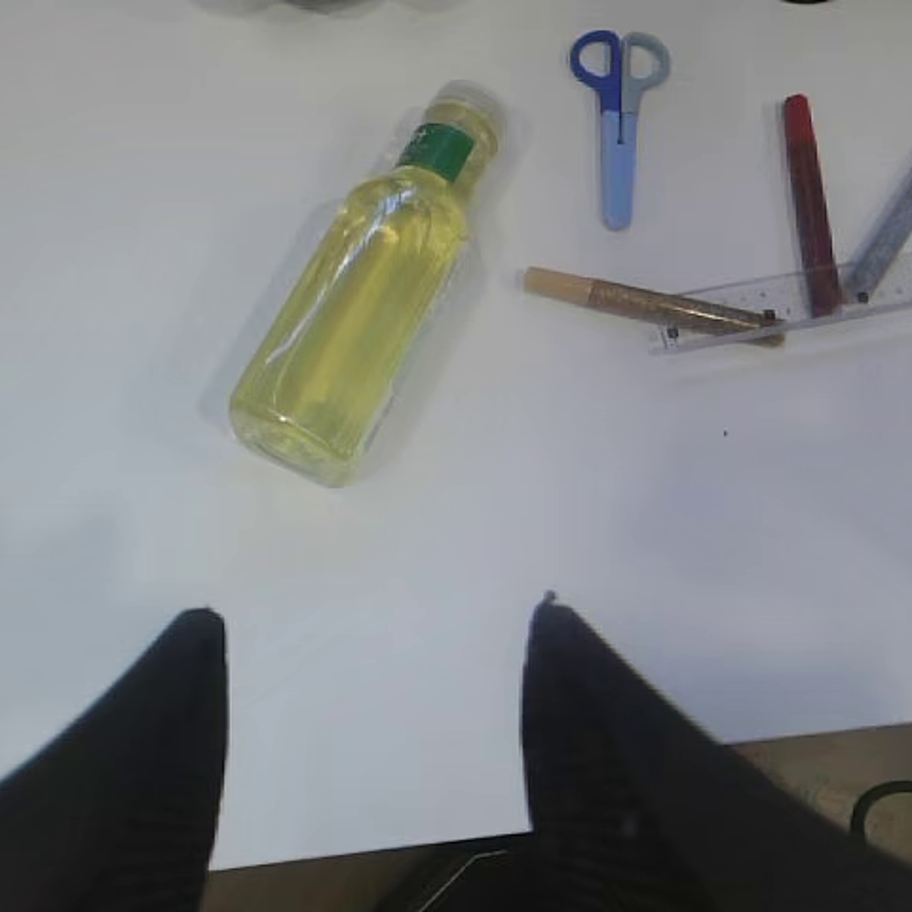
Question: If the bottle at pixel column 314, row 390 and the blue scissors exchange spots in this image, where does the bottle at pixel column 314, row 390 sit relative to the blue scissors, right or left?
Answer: right

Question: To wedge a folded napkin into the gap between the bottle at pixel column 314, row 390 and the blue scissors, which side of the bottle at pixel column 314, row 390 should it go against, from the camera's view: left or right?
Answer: right

